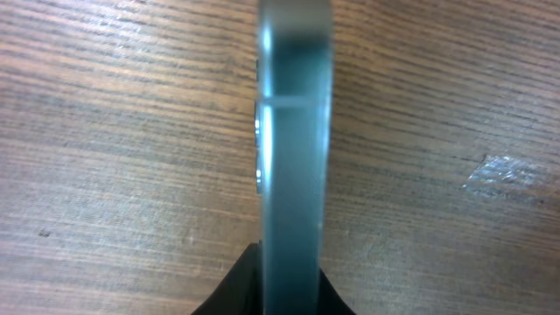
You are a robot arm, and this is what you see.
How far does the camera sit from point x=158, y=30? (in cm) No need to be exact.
About 9cm
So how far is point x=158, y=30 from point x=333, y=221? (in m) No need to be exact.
About 0.09m
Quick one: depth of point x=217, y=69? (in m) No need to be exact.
About 0.10m
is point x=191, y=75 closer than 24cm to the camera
Yep
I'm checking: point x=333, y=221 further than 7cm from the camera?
Yep
